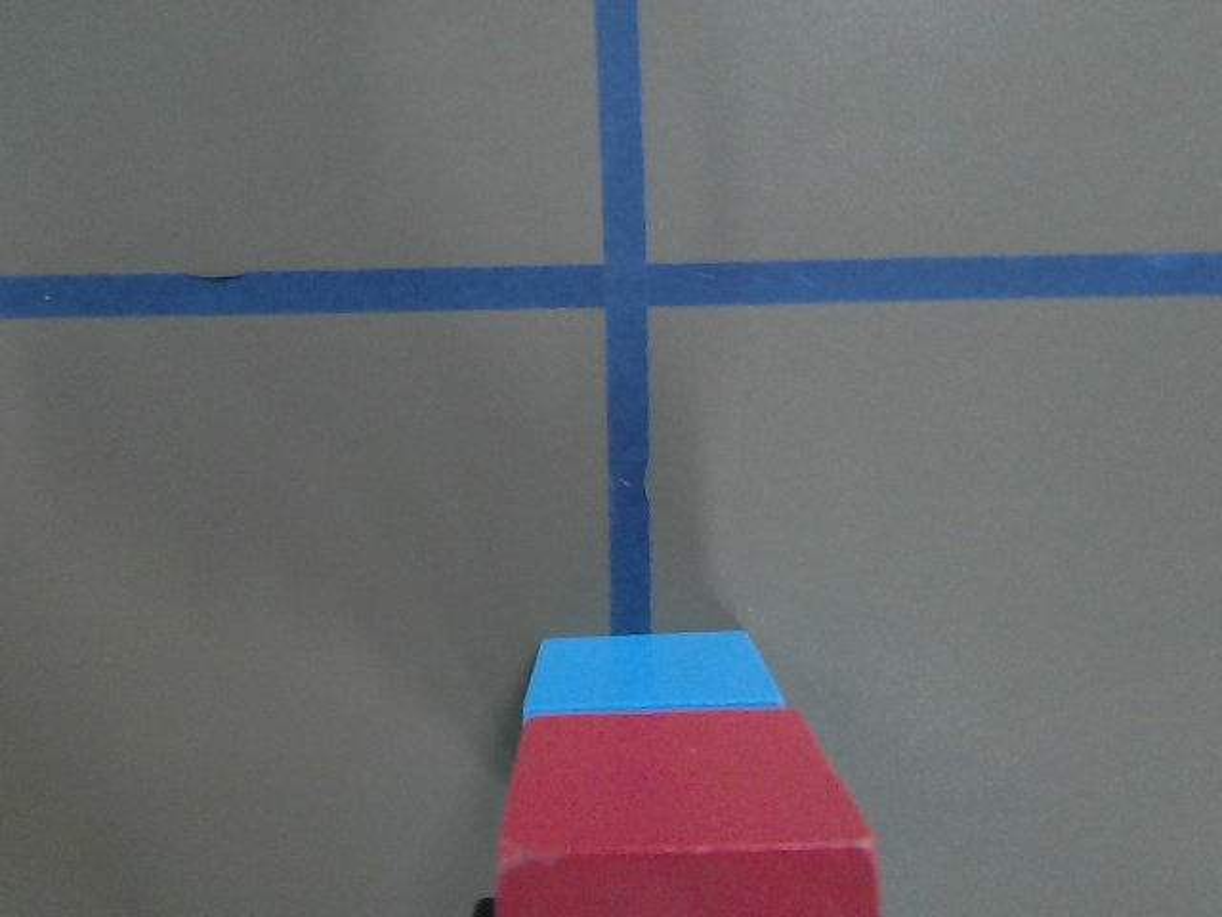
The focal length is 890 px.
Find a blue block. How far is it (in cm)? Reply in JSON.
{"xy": [707, 686], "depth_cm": 17.6}
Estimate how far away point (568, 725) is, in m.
0.157
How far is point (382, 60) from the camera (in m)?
0.204
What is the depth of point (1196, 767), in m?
0.219
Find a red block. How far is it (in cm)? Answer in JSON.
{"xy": [718, 812], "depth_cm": 12.5}
